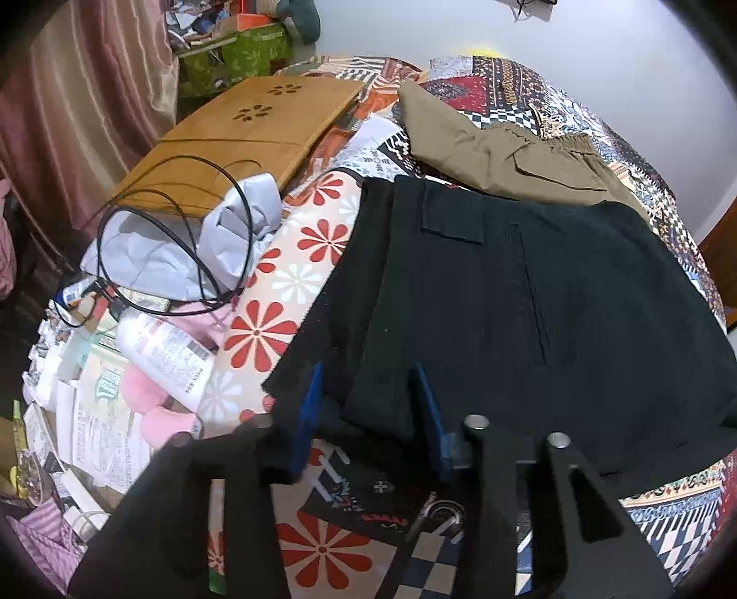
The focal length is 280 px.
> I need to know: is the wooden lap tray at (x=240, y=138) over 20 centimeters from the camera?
Yep.
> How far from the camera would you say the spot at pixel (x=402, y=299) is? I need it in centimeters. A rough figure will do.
14 centimeters or so.
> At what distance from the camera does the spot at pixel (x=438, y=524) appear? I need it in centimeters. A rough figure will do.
The spot at pixel (x=438, y=524) sits about 9 centimeters away.
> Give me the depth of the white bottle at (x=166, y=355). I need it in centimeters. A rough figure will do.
Looks like 22 centimeters.
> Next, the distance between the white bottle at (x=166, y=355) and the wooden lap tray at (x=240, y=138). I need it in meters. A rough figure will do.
About 0.34 meters, straight-line.
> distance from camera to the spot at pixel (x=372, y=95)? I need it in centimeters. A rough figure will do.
Around 61 centimeters.
